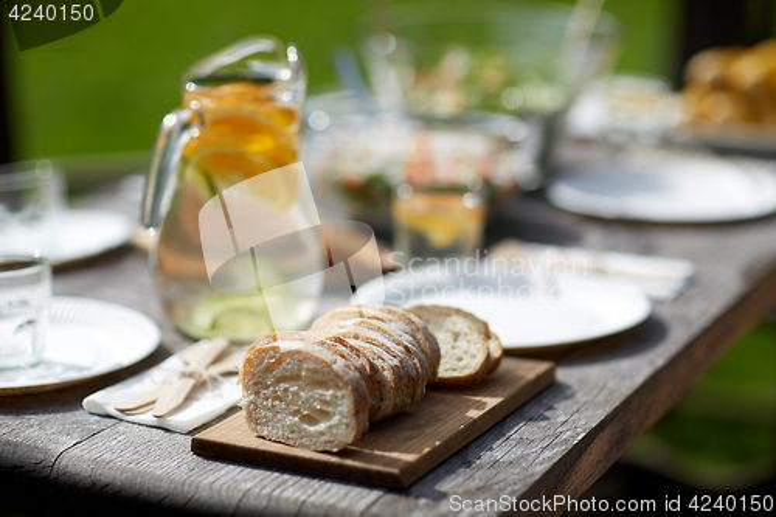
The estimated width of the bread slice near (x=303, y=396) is 87 mm.
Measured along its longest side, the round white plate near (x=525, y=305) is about 245 mm.
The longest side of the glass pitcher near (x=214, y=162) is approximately 231 mm.
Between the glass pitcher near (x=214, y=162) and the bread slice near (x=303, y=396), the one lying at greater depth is the glass pitcher.
